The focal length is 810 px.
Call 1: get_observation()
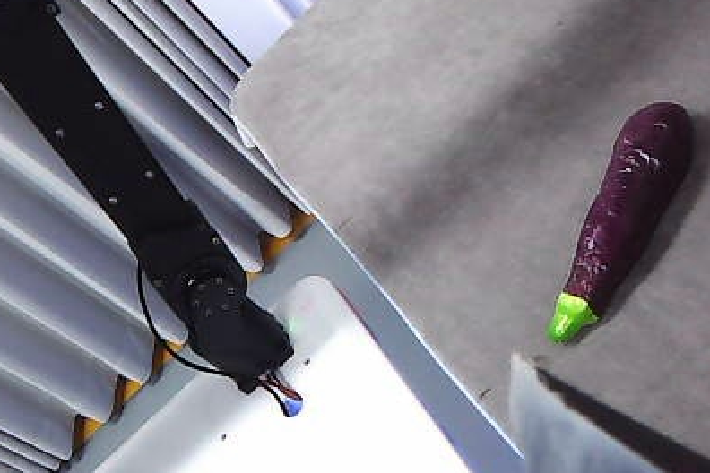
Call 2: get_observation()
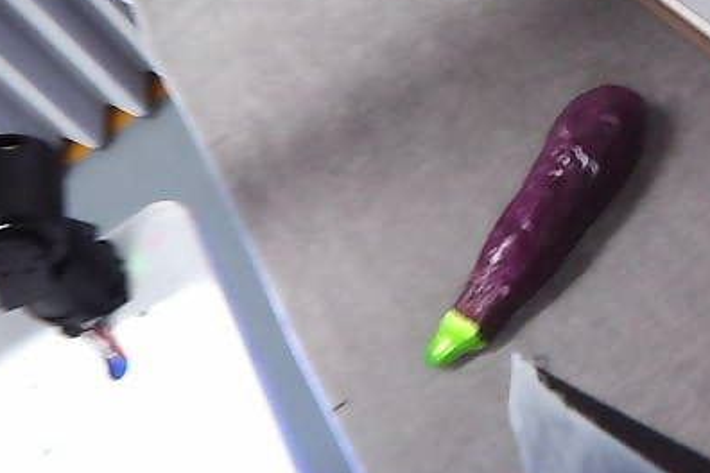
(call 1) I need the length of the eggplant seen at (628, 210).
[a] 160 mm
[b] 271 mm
a

